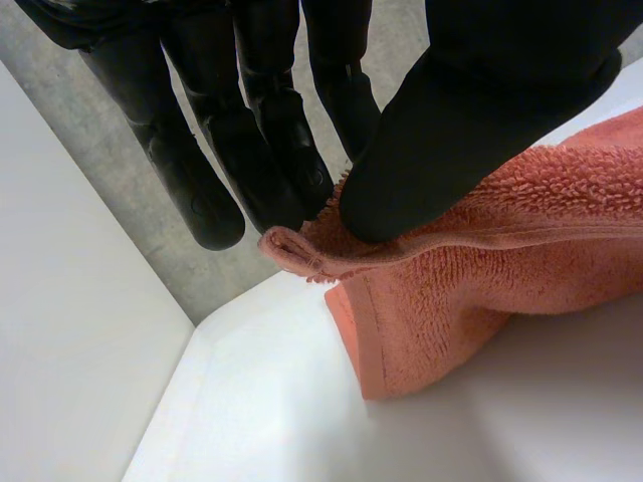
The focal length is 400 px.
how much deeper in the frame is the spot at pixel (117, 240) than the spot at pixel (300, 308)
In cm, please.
Depth difference is 12.4 centimetres.

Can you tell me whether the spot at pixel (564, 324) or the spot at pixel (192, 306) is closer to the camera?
The closer one is the spot at pixel (564, 324).

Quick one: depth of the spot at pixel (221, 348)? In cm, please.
47.2 centimetres from the camera.

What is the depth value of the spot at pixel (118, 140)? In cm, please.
About 59.0 centimetres.

